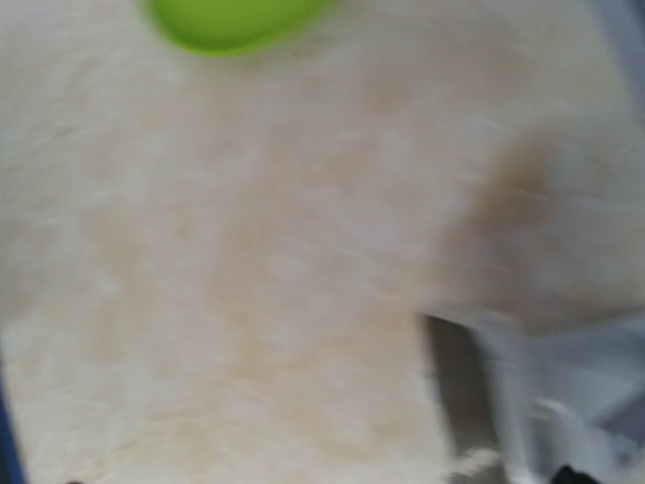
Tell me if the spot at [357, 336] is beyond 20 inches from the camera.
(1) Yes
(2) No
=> 2
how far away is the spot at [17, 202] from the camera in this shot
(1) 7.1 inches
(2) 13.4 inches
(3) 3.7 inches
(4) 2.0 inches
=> 2
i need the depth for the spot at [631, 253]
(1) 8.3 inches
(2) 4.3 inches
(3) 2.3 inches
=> 1
